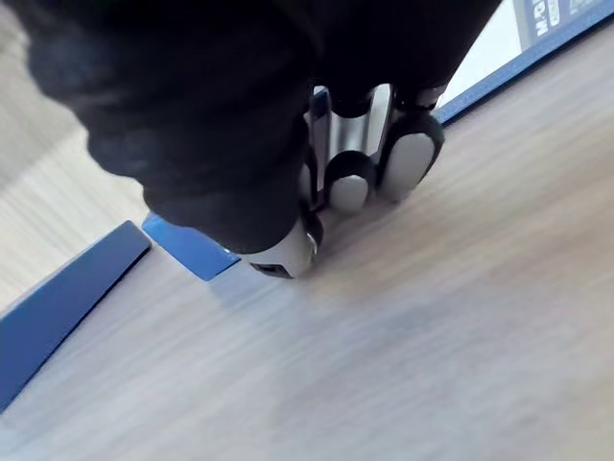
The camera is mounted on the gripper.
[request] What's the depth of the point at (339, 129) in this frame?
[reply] Somewhere near 113 mm.
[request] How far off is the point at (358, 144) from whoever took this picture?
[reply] Close to 116 mm.
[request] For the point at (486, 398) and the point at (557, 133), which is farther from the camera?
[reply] The point at (557, 133), I'd say.
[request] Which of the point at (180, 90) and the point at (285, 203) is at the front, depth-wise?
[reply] the point at (180, 90)
